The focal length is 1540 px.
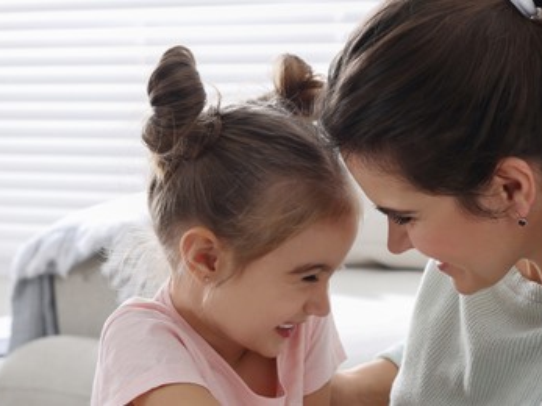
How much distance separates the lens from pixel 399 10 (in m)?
1.14

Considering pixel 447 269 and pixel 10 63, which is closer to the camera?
pixel 447 269

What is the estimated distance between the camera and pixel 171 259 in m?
1.37

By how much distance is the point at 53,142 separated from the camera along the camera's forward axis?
383cm

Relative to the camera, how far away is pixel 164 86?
131 centimetres

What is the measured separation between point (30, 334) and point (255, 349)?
1.41 m

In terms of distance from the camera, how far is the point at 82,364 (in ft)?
8.30

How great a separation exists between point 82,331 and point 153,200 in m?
1.34

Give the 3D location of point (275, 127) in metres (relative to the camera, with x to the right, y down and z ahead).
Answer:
(0.00, -0.06, 1.32)

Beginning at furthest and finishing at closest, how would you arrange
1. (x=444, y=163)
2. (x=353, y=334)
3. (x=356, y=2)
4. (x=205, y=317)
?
(x=356, y=2)
(x=353, y=334)
(x=205, y=317)
(x=444, y=163)

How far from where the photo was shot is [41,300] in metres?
2.69

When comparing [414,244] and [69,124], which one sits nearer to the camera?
[414,244]

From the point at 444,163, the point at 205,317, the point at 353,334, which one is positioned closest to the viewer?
the point at 444,163

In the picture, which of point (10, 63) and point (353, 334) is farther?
point (10, 63)

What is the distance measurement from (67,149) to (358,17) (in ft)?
2.73

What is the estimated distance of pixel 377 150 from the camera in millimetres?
1161

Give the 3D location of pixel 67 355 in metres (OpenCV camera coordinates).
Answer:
(-0.34, 0.25, 2.57)

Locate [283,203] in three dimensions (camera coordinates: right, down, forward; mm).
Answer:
(11, 1, 1306)

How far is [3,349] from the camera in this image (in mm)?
3079

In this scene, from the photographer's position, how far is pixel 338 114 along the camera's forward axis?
1.19 metres

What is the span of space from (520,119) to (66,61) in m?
2.75

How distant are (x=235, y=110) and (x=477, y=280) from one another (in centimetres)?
27

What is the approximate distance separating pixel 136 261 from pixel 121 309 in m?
0.29
